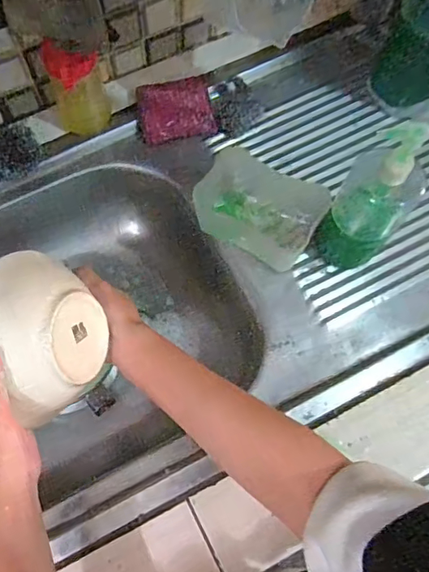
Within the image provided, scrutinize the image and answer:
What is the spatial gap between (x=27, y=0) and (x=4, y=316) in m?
0.341

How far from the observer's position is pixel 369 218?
513 millimetres

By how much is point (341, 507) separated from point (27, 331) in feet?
0.895

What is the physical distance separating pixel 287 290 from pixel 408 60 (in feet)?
1.074

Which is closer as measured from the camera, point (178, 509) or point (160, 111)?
point (178, 509)

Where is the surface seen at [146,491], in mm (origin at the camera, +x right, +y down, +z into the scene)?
(-69, 207, 473)

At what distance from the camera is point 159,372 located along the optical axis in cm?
42.9

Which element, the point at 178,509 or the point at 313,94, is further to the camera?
the point at 313,94

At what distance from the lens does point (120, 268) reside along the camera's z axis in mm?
717

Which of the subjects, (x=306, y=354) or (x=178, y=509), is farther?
(x=306, y=354)

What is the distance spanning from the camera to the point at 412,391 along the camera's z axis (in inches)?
20.73

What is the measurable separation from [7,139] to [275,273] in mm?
374

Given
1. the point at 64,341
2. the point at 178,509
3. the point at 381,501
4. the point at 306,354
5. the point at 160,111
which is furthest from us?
the point at 160,111

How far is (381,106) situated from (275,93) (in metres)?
0.142

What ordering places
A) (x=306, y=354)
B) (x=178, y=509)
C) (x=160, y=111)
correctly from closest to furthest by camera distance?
1. (x=178, y=509)
2. (x=306, y=354)
3. (x=160, y=111)

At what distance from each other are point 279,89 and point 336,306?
32.0 centimetres

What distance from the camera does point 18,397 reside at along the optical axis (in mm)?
372

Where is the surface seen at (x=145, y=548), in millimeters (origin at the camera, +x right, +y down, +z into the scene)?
(-67, 253, 450)

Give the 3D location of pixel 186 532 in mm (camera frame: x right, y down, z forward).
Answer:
(-27, 240, 458)

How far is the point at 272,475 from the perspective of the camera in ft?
1.214

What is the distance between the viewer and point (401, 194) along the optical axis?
0.491 m

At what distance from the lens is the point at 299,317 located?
56.0 centimetres

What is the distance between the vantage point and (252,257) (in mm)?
567
